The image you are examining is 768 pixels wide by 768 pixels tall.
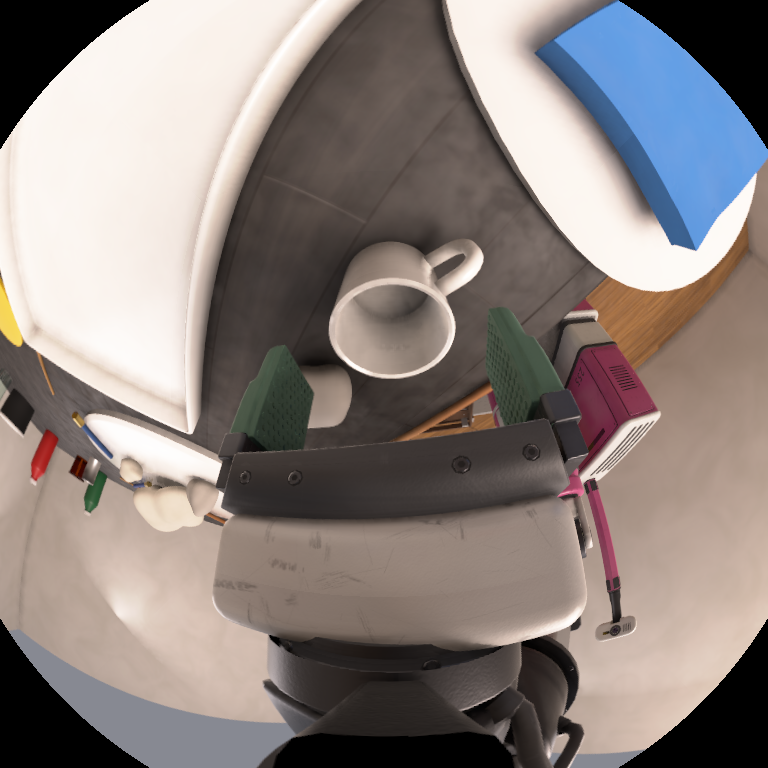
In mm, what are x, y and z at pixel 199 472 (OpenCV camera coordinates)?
(-433, 208, 511)

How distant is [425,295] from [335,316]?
0.098 meters

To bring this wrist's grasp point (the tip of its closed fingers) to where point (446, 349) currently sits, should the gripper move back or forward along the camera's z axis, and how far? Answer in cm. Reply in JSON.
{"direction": "forward", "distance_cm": 4.5}

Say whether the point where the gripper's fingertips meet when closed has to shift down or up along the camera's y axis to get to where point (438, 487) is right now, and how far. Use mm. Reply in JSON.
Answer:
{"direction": "down", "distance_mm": 38}

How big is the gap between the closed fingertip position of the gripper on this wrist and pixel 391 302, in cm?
11.2

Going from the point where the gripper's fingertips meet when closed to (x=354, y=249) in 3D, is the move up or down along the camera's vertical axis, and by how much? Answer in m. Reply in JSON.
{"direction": "up", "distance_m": 0.093}

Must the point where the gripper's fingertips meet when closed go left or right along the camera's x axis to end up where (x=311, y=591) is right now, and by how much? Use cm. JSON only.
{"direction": "left", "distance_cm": 1.9}

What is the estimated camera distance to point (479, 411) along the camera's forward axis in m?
1.194

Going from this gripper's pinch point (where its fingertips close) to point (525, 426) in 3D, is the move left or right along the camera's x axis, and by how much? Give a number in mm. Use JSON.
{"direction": "right", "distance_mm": 33}

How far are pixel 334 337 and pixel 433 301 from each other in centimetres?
8.8

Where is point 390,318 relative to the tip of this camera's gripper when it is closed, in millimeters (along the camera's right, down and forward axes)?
(3, -45, 109)

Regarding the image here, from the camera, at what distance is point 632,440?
0.568 metres

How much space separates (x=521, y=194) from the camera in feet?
0.503

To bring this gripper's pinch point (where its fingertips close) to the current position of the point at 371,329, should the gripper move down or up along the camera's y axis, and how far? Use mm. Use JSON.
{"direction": "up", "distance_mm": 31}

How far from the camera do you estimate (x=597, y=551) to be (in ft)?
3.626

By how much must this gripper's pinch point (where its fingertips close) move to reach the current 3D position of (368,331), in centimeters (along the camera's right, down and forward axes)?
(-1.6, -2.9, 8.9)

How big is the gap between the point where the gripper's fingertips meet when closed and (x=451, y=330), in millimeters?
55

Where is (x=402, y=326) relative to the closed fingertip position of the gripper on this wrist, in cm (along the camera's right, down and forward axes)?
(1.3, -3.5, 9.9)

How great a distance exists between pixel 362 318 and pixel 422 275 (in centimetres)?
8.4

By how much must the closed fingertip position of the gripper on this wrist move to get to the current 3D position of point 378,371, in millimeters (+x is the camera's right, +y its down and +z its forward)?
(-7, 5, 65)
